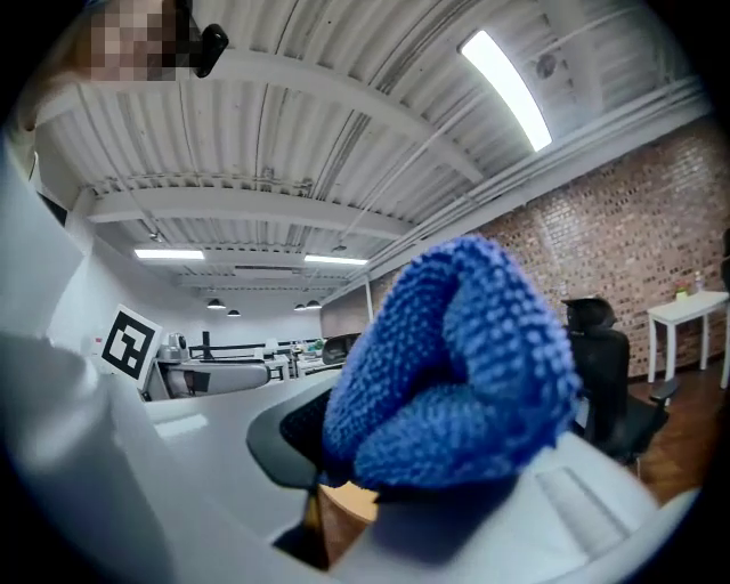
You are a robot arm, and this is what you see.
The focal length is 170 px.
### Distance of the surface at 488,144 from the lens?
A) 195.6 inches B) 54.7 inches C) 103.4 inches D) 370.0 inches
B) 54.7 inches

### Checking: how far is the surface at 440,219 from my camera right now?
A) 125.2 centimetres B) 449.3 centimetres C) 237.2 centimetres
C) 237.2 centimetres

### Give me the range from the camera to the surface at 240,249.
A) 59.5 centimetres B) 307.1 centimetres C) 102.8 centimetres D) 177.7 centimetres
B) 307.1 centimetres

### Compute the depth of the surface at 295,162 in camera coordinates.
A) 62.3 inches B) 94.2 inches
A) 62.3 inches

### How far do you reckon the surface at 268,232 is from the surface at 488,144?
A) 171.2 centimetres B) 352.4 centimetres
B) 352.4 centimetres

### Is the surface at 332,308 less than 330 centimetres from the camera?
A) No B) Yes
A) No

